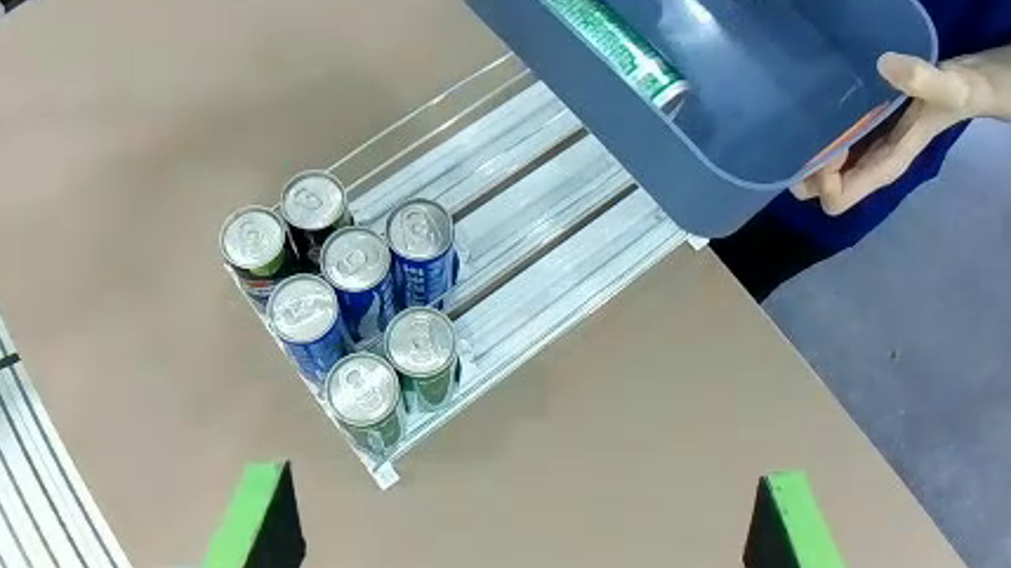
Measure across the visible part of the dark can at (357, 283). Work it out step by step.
Real span ≈ 4.3 cm
Endpoints: (337, 292), (392, 269)
Apparent span = √((392 - 337)² + (292 - 269)²) = 60 px
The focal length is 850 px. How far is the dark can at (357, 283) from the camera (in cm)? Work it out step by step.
Distance from the camera = focal length × real span / apparent span = 850 × 4.3 / 60 = 60.9 cm
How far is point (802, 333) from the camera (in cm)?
174.8
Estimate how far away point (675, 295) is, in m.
0.770
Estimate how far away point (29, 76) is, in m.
0.814
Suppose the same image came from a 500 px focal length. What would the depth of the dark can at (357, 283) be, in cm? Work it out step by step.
Distance from the camera = focal length × real span / apparent span = 500 × 4.3 / 60 = 35.8 cm
